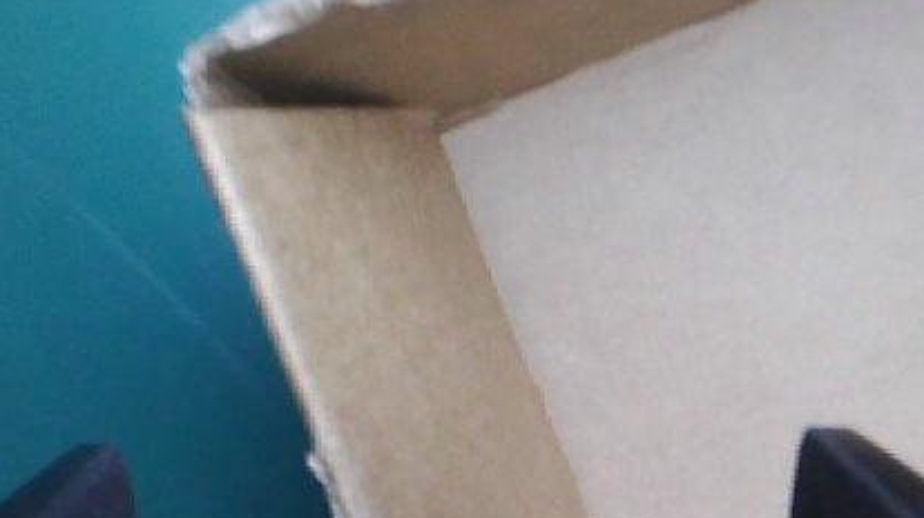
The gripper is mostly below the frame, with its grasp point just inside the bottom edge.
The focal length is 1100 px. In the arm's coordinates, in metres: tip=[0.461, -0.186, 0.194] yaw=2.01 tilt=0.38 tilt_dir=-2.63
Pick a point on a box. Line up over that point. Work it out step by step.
Box: pixel (766, 137)
Spot straight below the gripper: (476, 380)
Offset right in the picture ≈ 0.062 m
Offset up in the picture ≈ 0.050 m
Picture right, in the arm's axes = (cos(yaw), sin(yaw)) = (cos(2.01), sin(2.01)) = (-0.425, 0.905)
Picture up, in the arm's axes = (-sin(yaw), cos(yaw)) = (-0.905, -0.425)
Move = offset right * picture right + offset up * picture up = 0.062 * (-0.425, 0.905) + 0.050 * (-0.905, -0.425) = (-0.072, 0.035) m
Goal = tip + move = (0.461, -0.186) + (-0.072, 0.035) = (0.389, -0.151) m
Length of the move = sqrt((-0.072)^2 + 0.035^2) = 0.080 m
Lined up before moving (within 0.02 m)? 0.080 >= 0.02, so no
